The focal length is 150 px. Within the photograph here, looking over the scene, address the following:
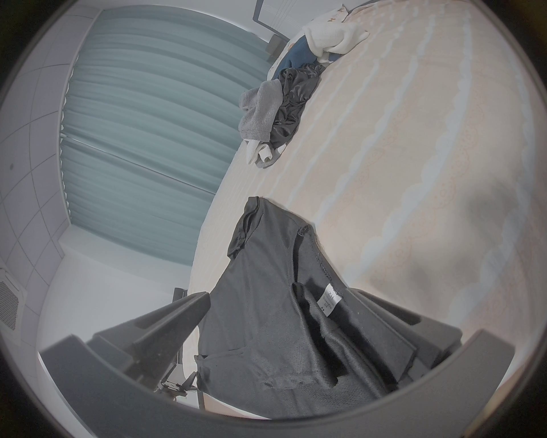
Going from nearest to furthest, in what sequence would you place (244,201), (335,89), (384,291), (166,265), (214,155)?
(384,291) < (335,89) < (244,201) < (214,155) < (166,265)

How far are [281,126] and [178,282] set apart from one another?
2.79 m

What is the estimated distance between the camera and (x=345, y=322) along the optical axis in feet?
0.33

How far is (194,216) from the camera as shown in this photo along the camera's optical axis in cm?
184.5

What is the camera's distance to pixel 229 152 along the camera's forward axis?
1460 mm

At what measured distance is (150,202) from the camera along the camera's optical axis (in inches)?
61.23

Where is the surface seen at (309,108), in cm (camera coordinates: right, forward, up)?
(8.7, 29.4, 26.1)

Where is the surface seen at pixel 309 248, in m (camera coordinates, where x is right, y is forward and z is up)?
(0.043, 0.170, -0.035)

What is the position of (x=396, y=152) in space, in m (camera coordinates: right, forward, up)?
(0.119, 0.109, 0.063)

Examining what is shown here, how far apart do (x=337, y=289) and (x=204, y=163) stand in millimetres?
1714

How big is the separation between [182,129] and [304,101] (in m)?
1.45

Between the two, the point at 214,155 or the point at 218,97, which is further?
the point at 214,155

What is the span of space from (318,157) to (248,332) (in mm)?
304

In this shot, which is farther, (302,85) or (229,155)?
(229,155)

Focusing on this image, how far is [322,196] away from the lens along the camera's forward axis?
7.12 inches

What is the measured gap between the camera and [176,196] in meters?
1.61

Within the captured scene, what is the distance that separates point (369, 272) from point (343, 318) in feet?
0.15

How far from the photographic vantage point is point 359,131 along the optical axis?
0.15m

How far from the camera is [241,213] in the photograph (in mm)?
444

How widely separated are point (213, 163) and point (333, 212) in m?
1.63

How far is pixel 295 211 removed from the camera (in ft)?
0.72

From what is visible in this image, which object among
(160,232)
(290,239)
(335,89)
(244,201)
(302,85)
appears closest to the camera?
(290,239)

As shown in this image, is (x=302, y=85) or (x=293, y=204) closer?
(x=293, y=204)
